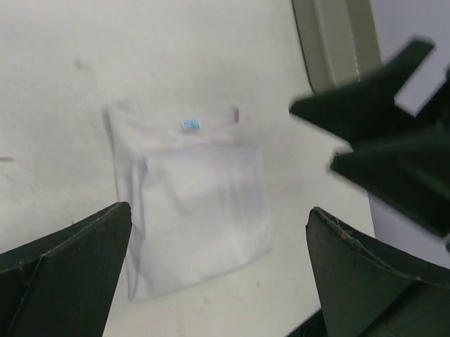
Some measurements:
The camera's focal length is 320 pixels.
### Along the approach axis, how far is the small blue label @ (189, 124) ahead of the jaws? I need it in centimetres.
That'd be 25.7 cm.

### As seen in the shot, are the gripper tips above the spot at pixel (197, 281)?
Yes.

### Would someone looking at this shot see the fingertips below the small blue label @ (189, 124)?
Yes.

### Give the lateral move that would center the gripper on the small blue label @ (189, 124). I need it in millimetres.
53 mm to the left to line up with the small blue label @ (189, 124).

